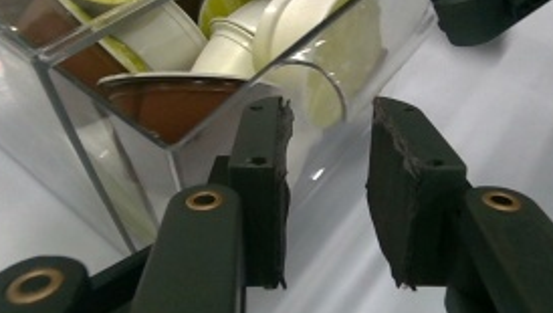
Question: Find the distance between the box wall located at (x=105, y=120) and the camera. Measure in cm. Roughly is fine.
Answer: 9cm

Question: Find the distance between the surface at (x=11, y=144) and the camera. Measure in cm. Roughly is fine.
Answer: 19cm

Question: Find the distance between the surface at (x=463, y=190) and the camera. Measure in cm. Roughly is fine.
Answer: 7cm

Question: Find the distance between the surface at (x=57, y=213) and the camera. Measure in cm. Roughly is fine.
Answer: 20cm

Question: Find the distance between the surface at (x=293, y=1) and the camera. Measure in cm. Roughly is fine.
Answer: 16cm

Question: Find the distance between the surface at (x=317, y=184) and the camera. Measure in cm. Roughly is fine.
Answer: 21cm

